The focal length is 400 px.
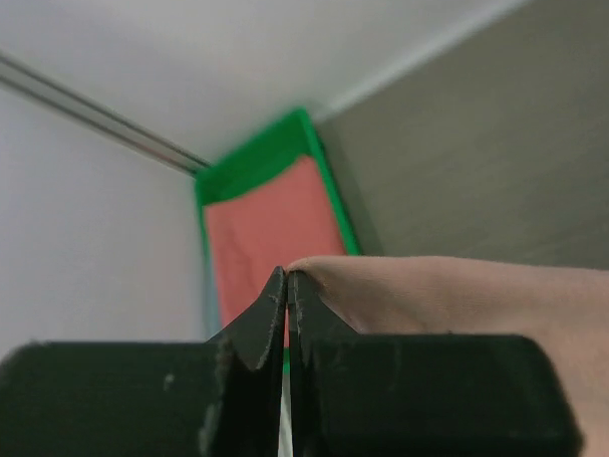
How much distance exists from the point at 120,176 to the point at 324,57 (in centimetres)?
33.9

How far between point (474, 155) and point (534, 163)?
7.1 centimetres

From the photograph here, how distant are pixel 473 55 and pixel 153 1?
0.423 m

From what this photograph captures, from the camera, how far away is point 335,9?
49.9cm

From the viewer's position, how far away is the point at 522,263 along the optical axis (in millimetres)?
456

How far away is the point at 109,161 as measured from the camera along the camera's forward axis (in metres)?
0.553

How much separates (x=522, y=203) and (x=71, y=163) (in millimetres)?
562

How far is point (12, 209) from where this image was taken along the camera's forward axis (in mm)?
411

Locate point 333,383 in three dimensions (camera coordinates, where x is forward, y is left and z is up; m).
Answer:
(0.033, -0.002, -0.013)

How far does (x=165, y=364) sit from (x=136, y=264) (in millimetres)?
540

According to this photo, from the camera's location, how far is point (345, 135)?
63.1 cm

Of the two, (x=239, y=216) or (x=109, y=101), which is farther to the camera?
(x=239, y=216)

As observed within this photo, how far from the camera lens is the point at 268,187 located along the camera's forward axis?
64.8cm

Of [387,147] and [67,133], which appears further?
[387,147]

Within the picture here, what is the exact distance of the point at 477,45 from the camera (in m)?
0.551

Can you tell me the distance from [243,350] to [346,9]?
528mm

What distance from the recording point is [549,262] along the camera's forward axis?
44.2 centimetres

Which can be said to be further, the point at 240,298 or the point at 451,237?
the point at 240,298

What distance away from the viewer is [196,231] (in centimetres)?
65.9

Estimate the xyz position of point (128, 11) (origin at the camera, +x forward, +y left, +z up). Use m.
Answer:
(0.441, 0.200, 0.247)

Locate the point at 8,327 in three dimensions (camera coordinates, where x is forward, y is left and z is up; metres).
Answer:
(0.367, 0.282, -0.095)
